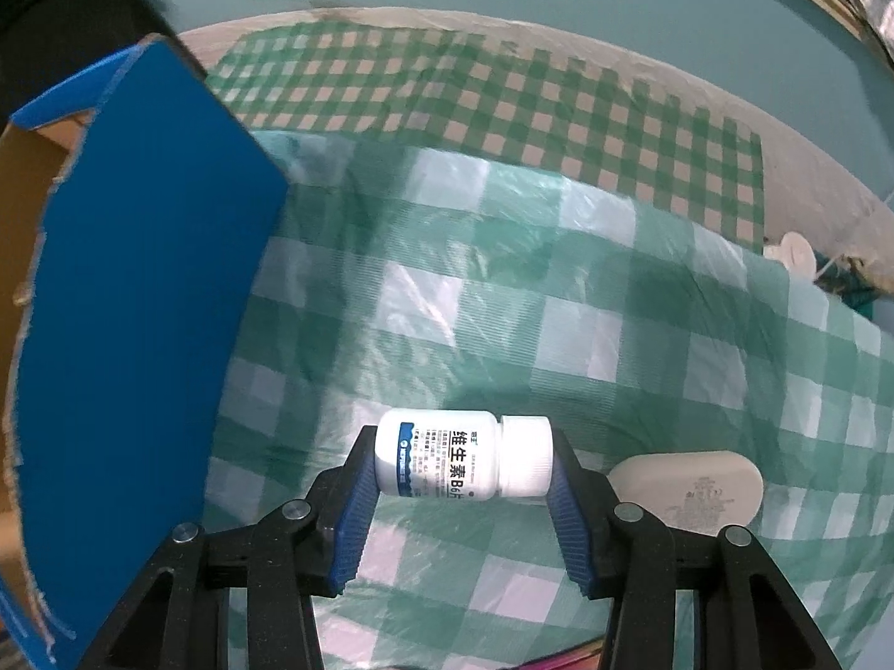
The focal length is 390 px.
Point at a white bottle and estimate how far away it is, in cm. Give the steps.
Position in the image: (430, 454)
Edges: (461, 498), (465, 410)
Apparent span = √((465 - 461)² + (498 - 410)²) = 88 px
Physical span ≈ 2.6 cm
Distance = focal length × physical span / apparent span = 390 × 2.6 / 88 = 11.5 cm
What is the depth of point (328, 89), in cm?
57.1
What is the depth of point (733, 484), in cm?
11.5
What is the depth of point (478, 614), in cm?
14.0
